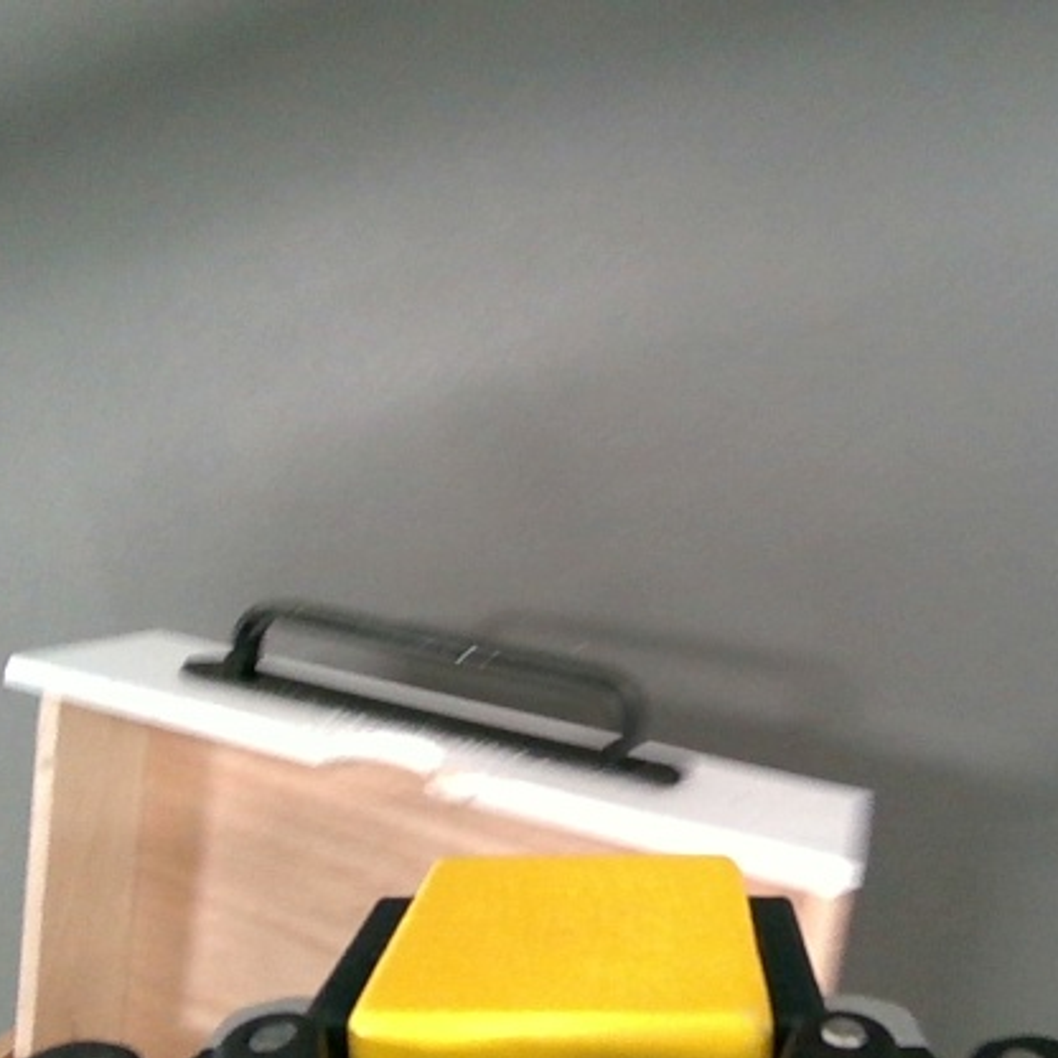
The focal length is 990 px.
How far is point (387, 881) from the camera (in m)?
0.40
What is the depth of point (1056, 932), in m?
0.44
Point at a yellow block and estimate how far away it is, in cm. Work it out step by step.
Position in the image: (560, 1023)
Edge pixels: (352, 1037), (771, 1037)
Apparent size = 771 - 352 = 419 px
Real size ~ 4.7 cm
Distance from the camera = focal length * real size / apparent size = 990 * 4.7 / 419 = 11.1 cm
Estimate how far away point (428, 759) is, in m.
0.33
